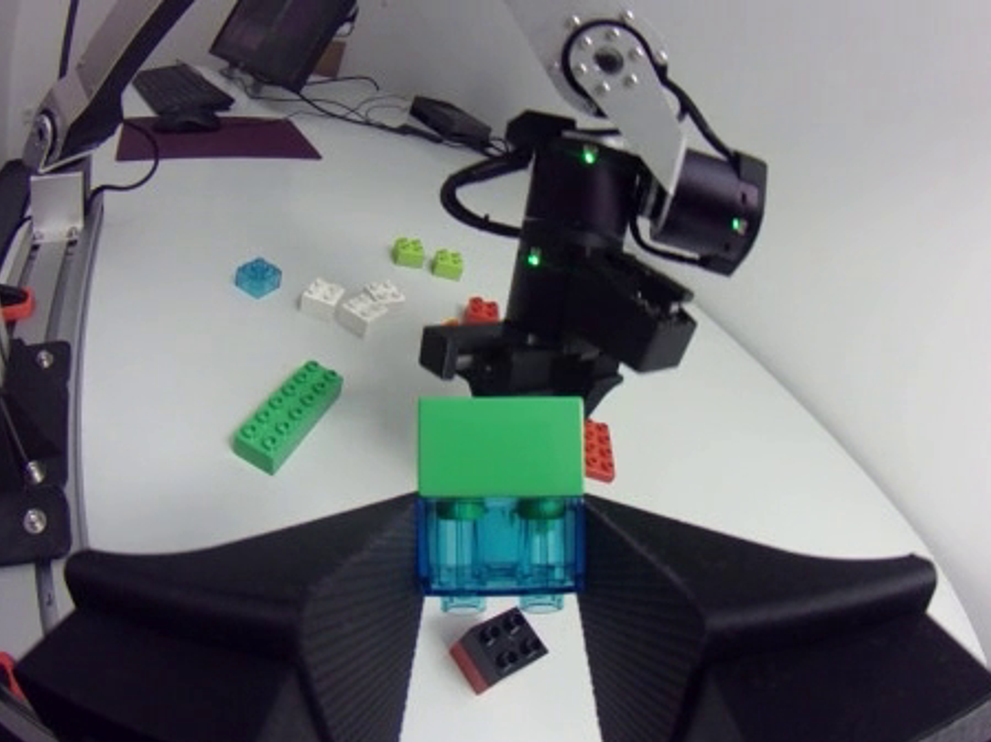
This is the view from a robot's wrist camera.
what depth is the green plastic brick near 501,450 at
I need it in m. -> roughly 0.093 metres
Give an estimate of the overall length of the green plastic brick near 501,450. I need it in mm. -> roughly 31 millimetres
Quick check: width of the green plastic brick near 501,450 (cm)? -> roughly 1.9 centimetres
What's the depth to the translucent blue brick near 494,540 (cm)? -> roughly 9.0 centimetres
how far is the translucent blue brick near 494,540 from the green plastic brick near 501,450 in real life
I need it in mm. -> roughly 17 millimetres
